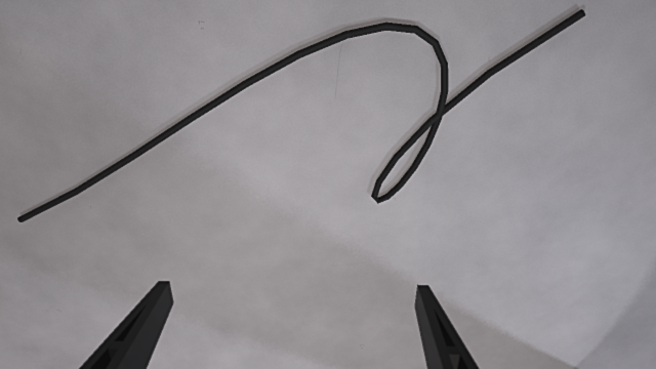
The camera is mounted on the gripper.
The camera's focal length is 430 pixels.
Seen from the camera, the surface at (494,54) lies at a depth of 27.8 centimetres.
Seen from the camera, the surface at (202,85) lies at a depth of 28.5 centimetres.
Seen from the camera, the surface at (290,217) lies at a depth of 33.4 centimetres.
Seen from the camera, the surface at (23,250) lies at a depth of 34.5 centimetres.
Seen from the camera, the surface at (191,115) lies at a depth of 29.0 centimetres.
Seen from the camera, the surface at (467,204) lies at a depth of 33.1 centimetres.
